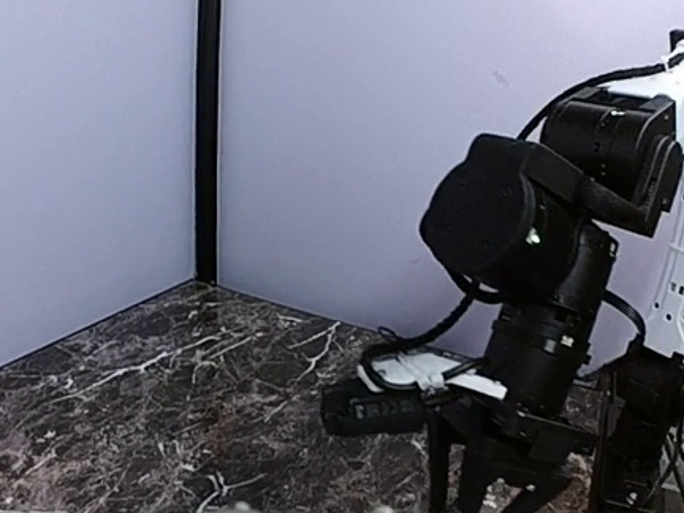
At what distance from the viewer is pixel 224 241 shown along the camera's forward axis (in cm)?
101.9

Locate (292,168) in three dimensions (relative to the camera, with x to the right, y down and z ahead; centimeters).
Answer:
(-8.3, -14.8, 90.8)

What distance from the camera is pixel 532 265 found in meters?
0.239

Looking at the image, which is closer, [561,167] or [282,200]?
[561,167]

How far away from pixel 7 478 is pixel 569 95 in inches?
23.04

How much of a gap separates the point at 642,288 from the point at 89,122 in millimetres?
832

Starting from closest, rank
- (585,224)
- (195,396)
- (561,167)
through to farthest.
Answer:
(561,167) → (585,224) → (195,396)

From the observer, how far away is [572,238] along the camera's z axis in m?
0.256

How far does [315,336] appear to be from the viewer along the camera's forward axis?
794 mm

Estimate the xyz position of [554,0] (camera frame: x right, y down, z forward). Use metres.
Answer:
(0.295, -0.344, 0.646)

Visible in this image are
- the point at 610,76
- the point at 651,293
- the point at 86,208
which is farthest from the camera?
the point at 86,208

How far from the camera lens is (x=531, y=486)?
0.889 feet

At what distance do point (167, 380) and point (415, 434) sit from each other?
12.22 inches

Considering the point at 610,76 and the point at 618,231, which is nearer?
the point at 610,76

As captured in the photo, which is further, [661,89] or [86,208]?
[86,208]

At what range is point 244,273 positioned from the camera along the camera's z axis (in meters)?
1.016

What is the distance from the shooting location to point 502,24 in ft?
2.260

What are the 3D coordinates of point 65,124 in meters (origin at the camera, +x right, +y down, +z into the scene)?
(-0.387, -0.189, 0.682)

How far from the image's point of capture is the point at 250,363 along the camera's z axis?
27.78 inches

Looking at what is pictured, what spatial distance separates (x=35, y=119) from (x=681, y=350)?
811mm

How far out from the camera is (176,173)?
36.22 inches

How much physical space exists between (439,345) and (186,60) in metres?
0.646

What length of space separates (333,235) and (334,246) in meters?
0.019
